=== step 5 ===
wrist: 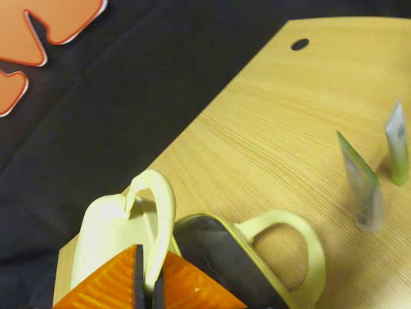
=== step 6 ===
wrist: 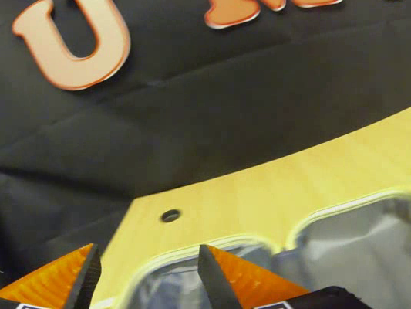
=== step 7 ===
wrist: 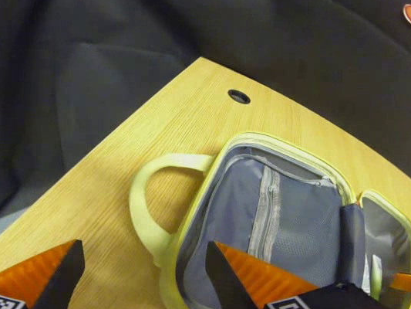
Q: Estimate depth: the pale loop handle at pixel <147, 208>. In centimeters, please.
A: 26.2
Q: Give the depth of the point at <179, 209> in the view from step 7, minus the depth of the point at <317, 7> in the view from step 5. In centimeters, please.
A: -29.2
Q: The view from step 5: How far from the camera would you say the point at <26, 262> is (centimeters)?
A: 52.6
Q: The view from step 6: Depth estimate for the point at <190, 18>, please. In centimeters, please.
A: 43.9
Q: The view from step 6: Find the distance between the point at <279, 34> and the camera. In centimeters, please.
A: 45.9
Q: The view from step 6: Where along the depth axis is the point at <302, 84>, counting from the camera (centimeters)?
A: 51.4
